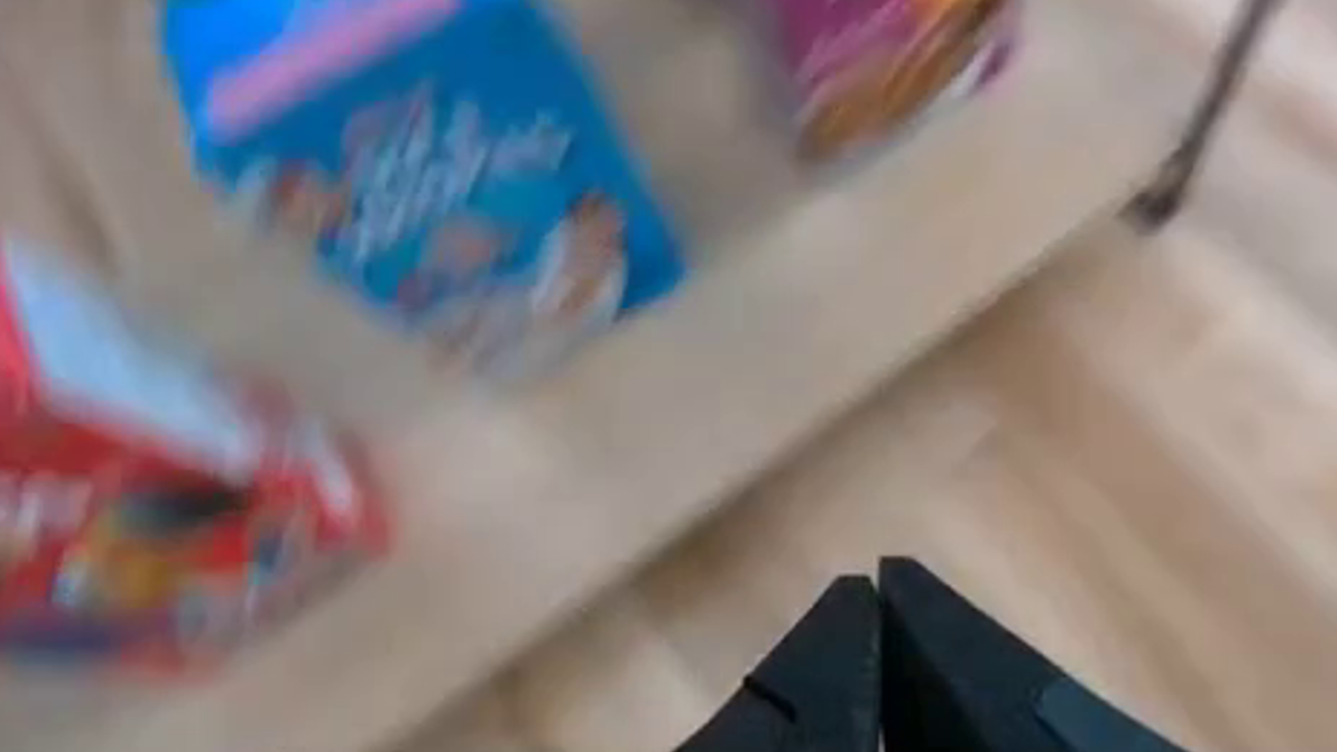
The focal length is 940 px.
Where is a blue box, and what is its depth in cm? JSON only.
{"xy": [404, 131], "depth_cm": 19.2}
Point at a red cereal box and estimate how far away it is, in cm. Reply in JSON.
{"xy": [105, 505], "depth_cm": 19.5}
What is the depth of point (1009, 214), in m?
0.277
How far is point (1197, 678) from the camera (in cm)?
27.3
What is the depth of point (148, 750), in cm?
26.9
